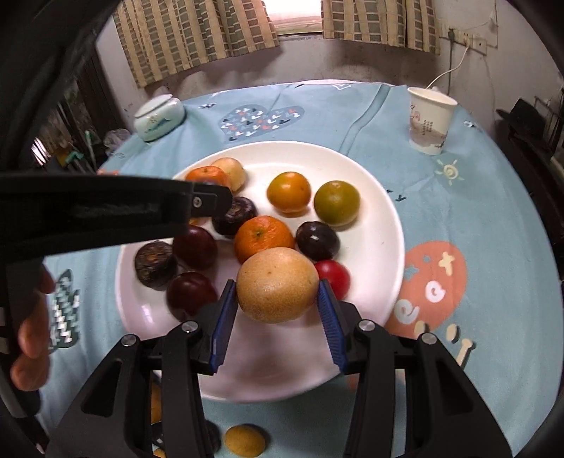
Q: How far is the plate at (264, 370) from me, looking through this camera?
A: About 122 mm.
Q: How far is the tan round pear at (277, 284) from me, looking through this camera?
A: About 104 mm.
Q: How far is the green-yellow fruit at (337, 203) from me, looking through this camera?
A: About 166 mm.
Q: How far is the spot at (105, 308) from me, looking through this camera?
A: About 179 mm.
